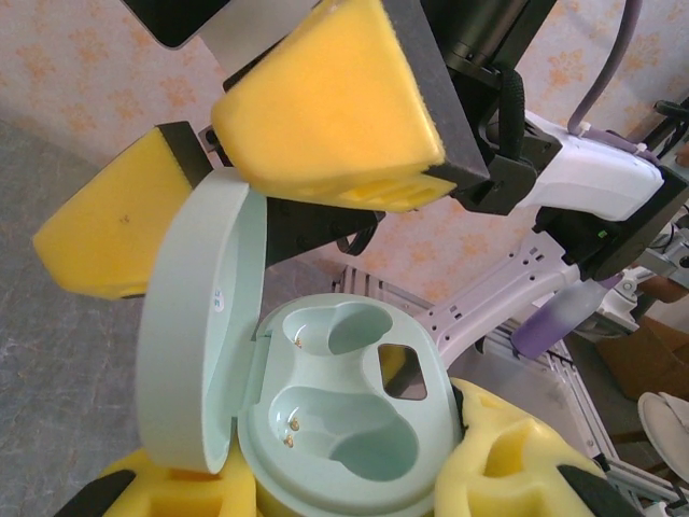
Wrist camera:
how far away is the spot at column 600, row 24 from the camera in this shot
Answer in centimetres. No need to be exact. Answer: about 59 centimetres
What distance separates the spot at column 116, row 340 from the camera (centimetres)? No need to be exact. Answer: about 49 centimetres
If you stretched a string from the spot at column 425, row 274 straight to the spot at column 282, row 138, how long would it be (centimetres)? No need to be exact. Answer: about 78 centimetres
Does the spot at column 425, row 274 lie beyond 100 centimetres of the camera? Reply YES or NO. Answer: NO
